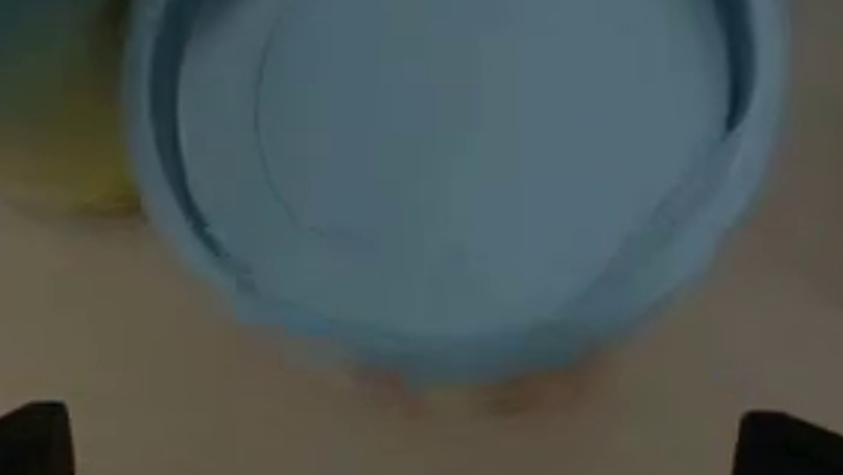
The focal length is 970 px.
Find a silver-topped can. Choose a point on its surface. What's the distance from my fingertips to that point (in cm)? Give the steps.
Where the fingertips would meet: at (429, 467), depth ≈ 11.0 cm
Silver-topped can: at (455, 82), depth ≈ 10.1 cm
Ahead = object depth - fingertip depth = 10.1 - 11.0 = -0.9 cm
Right of the fingertips ≈ 0.2 cm
Down from the fingertips ≈ -4.2 cm
Total distance = √(ahead² + right² + down²) = √((-0.9)² + 0.2² + (-4.2)²) = 4.3 cm
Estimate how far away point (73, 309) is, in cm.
16.2
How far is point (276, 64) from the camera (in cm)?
10.3
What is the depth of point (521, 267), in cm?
9.4
